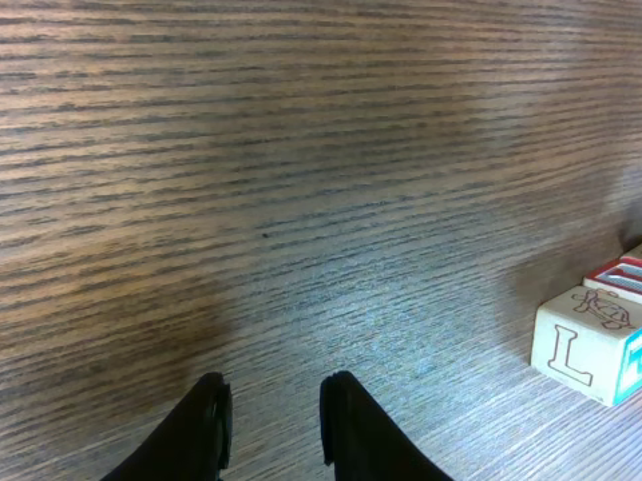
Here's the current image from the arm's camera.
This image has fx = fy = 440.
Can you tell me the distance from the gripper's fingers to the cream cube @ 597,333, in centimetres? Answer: 12.7
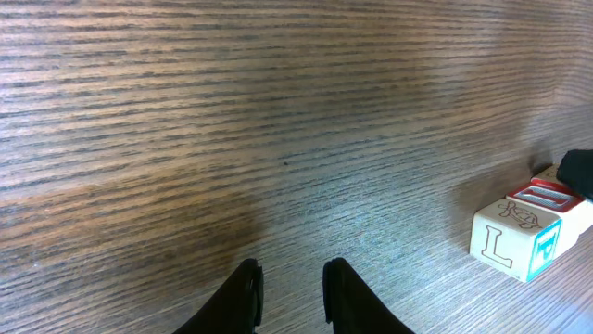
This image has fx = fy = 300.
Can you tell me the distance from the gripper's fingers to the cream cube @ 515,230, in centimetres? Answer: 12.7
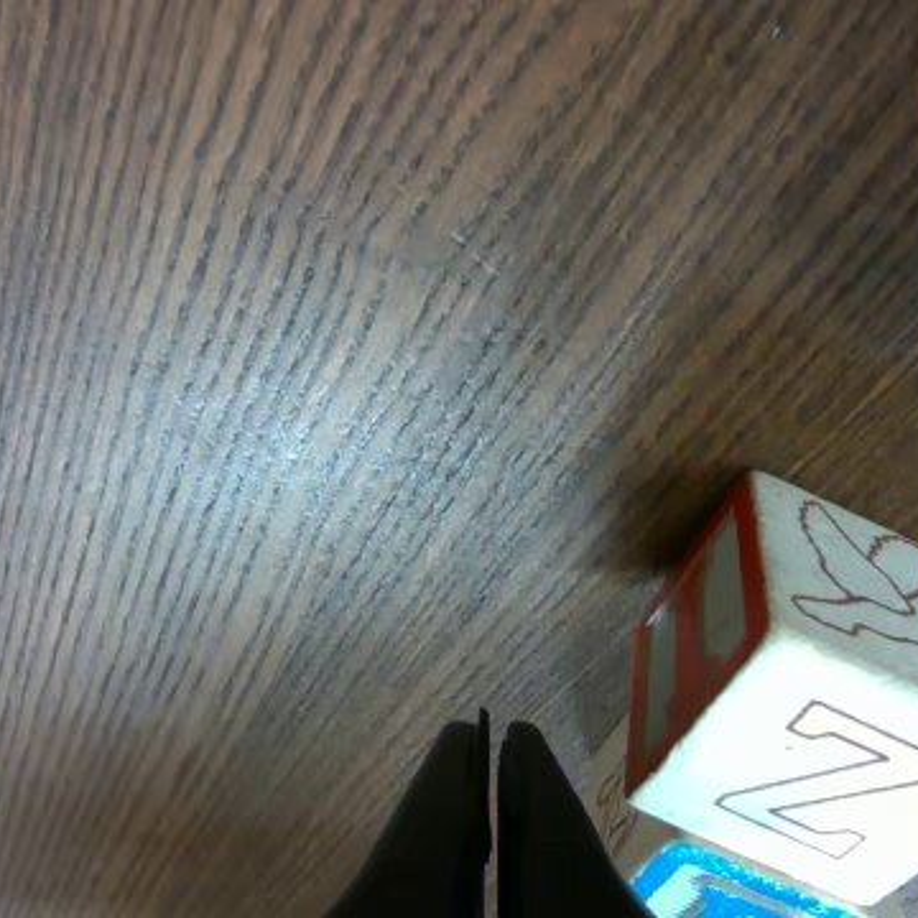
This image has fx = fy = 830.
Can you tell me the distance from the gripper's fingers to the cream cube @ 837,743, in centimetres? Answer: 3.8
